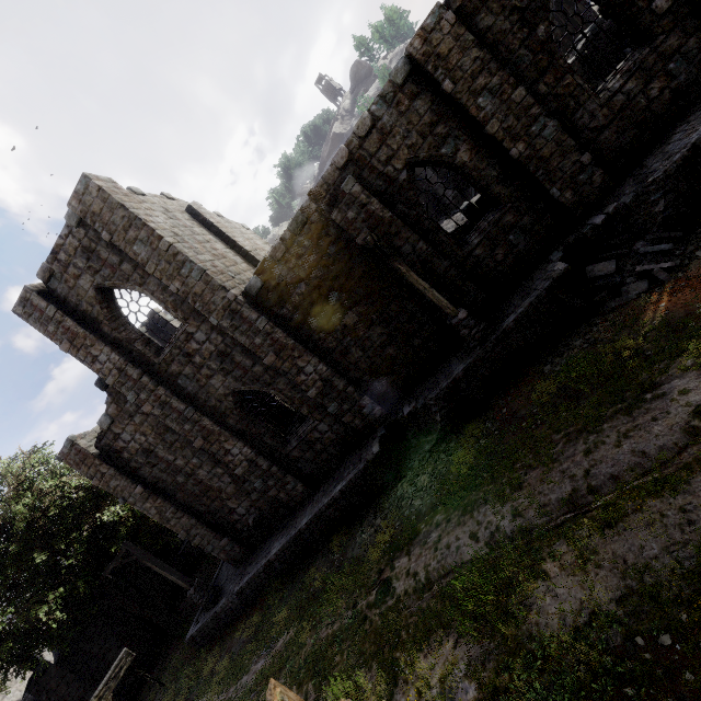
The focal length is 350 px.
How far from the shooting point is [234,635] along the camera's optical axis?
13.4m

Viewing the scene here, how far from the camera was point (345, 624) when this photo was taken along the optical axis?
9.09m

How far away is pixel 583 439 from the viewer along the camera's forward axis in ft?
23.5

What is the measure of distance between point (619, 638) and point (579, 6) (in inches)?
1028

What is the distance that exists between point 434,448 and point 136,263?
39.1ft

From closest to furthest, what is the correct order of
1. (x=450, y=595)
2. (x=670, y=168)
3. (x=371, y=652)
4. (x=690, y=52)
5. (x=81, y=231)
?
(x=450, y=595)
(x=371, y=652)
(x=670, y=168)
(x=690, y=52)
(x=81, y=231)

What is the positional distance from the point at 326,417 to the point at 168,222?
382 inches

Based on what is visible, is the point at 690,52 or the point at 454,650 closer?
the point at 454,650

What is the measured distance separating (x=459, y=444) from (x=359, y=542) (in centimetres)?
460

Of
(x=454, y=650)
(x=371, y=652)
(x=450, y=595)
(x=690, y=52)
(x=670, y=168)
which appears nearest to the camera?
(x=454, y=650)

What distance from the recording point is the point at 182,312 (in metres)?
12.6

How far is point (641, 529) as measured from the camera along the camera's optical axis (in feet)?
17.5

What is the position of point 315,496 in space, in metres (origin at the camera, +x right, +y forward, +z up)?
(-1.38, 14.00, -5.84)

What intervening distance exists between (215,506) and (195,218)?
42.6ft

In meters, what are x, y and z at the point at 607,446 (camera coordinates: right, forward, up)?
(4.88, 6.66, -1.82)

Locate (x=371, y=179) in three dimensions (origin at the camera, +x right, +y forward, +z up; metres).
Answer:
(0.66, 10.85, 5.31)

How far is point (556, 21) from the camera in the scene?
58.4ft

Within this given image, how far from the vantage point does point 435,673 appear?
250 inches

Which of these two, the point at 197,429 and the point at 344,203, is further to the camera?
the point at 197,429

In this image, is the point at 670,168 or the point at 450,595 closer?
the point at 450,595

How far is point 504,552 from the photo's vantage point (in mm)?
6688

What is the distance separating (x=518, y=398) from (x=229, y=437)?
1041 cm

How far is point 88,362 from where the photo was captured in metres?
13.1
